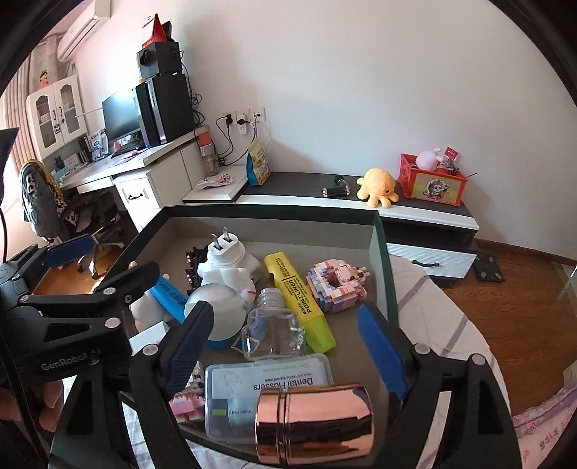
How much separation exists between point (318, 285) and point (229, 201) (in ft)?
2.885

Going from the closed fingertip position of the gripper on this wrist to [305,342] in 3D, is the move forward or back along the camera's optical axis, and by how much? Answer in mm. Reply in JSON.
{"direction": "forward", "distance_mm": 34}

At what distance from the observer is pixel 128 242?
1553mm

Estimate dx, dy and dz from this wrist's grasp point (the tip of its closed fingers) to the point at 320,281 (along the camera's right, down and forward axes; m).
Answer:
(0.032, -0.005, 0.071)

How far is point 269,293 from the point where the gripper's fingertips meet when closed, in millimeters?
51

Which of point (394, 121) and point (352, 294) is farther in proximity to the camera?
point (394, 121)

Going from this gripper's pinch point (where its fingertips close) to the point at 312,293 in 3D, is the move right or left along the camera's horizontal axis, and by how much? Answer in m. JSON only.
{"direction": "right", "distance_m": 0.025}

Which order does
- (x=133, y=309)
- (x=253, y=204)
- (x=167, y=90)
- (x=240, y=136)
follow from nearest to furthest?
(x=133, y=309), (x=253, y=204), (x=167, y=90), (x=240, y=136)

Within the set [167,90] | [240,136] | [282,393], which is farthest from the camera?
[240,136]

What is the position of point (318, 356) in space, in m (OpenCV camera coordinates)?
(0.024, 0.076, 0.140)

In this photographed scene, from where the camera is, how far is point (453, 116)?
2.463ft

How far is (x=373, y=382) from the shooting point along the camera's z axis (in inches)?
5.58

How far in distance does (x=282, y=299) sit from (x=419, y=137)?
3.884 feet

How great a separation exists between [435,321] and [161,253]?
1.107ft

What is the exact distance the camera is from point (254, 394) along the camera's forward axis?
121 millimetres

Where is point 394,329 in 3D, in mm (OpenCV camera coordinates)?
(48, 36, 83)

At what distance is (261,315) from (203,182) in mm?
1129

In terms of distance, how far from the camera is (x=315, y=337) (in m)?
0.162

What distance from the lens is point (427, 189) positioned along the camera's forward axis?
87.3 cm

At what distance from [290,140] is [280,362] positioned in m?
1.172

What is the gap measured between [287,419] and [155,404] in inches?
2.24

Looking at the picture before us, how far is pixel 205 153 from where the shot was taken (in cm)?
112.5

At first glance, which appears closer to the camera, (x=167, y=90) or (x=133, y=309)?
(x=133, y=309)

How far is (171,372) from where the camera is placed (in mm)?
61

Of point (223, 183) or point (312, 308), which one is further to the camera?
point (223, 183)

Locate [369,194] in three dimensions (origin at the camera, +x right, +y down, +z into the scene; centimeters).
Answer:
(37.3, -23.3, 91.1)

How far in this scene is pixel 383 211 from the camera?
2.855 feet
